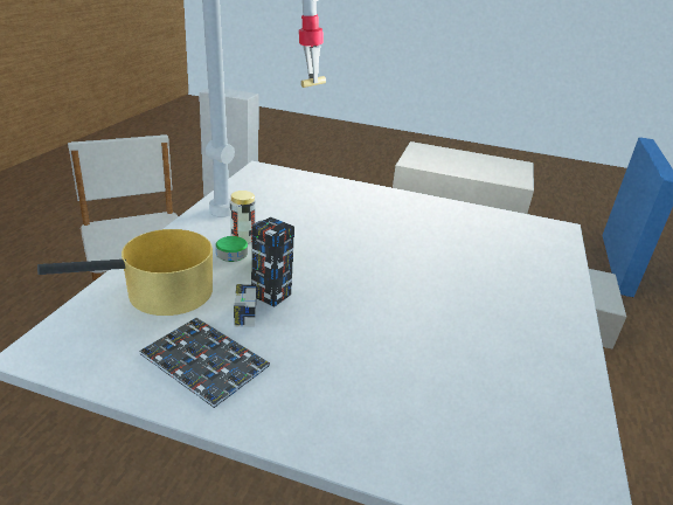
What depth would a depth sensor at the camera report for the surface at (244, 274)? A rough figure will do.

Roughly 138 cm.

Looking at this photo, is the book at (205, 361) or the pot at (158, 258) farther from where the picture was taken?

The pot.

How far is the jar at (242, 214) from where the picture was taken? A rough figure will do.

Roughly 146 cm.

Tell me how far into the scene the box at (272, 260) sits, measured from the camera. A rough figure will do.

Roughly 121 cm.

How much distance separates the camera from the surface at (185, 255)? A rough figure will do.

Roughly 135 cm.

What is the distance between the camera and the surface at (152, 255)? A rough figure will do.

Roughly 133 cm.

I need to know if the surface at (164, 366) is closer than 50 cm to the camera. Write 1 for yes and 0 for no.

0

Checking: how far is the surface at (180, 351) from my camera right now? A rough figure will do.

Roughly 111 cm.

